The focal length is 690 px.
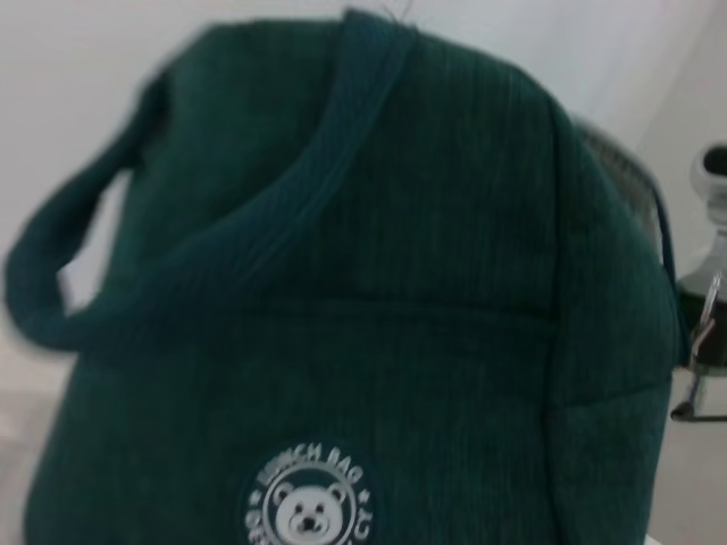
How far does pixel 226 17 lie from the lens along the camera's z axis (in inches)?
19.92

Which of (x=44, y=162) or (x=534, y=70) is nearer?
(x=44, y=162)

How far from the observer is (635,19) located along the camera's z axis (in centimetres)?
110.7

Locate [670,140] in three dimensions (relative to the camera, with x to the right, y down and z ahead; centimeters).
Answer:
(64.9, -28.2, 144.4)

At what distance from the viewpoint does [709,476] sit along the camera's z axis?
1283 mm

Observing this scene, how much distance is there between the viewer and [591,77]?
107.8 cm

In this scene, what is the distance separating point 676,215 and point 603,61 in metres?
0.47

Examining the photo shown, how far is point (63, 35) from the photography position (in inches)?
16.65

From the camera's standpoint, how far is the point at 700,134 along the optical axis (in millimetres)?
1421

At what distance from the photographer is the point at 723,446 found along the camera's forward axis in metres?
1.28

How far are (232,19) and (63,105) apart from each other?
14.1cm

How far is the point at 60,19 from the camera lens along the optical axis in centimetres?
41.7

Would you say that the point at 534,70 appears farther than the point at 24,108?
Yes

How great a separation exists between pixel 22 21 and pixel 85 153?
0.312ft

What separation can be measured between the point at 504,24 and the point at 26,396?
0.66m

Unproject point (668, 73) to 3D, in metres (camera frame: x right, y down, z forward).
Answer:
(0.615, -0.401, 1.380)

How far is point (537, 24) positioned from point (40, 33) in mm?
637

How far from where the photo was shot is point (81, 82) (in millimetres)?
445

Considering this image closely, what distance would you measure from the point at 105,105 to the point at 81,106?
1.7 centimetres

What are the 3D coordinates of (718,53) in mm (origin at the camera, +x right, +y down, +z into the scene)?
(740, -455, 1427)
